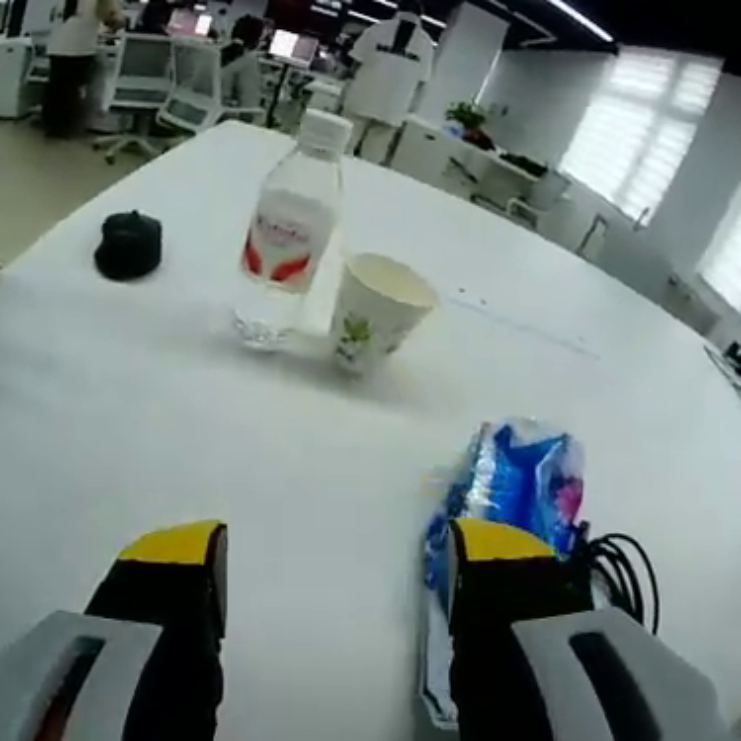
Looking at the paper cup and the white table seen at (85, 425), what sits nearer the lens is the white table.
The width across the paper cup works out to 8.6 cm.
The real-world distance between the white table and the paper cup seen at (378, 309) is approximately 20.8 cm.
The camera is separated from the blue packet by 24.3 cm.
